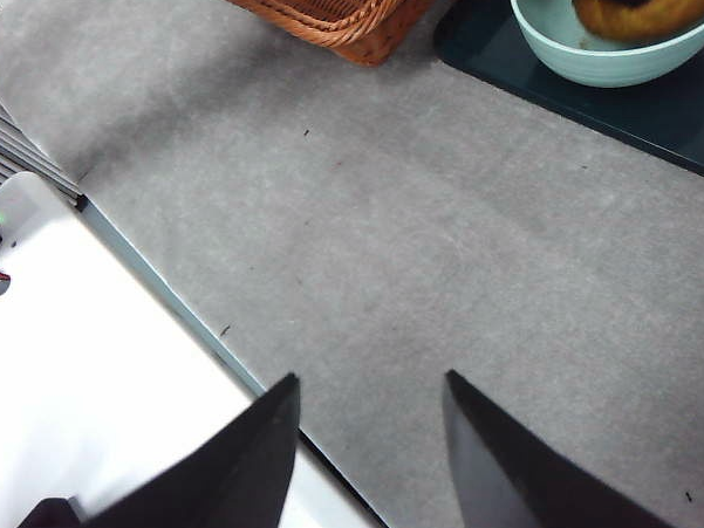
> Could you estimate how far pixel 337,496 is from the camera? In inches, please. A rough figure will do.
Pixel 337,496 sits about 11 inches away.
> Could you estimate how far pixel 485,405 is from the camera? In inches, please. A rough figure will do.
Pixel 485,405 sits about 4 inches away.
> Could you estimate how far pixel 519,470 is from the camera? In inches, please. A rough figure will do.
Pixel 519,470 sits about 3 inches away.
> Could you estimate how far pixel 456,419 is from the camera? In inches, please. A rough figure will do.
Pixel 456,419 sits about 4 inches away.
